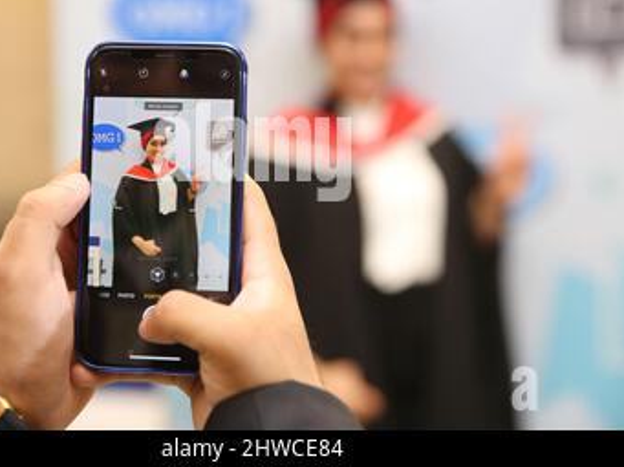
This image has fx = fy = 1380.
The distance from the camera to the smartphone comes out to 25 inches.
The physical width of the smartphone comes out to 3 inches.
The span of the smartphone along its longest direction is 6 inches.
